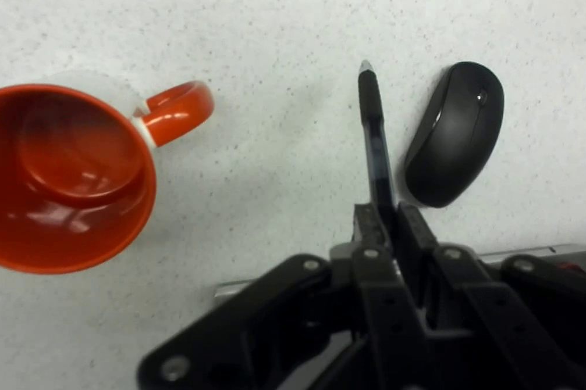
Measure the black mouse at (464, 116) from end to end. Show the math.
Real span ≈ 11.2 cm
Edge pixels: (426, 204), (486, 68)
Span in pixels = √((486 - 426)² + (204 - 68)²) = 149 px
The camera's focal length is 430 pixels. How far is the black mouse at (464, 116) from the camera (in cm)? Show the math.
Distance from the camera = focal length × real span / span in pixels = 430 × 11.2 / 149 = 32.3 cm
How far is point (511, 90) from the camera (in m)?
0.352
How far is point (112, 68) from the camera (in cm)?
26.0
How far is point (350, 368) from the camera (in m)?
0.087
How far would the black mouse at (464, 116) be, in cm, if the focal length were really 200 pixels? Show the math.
Distance from the camera = focal length × real span / span in pixels = 200 × 11.2 / 149 = 15.0 cm
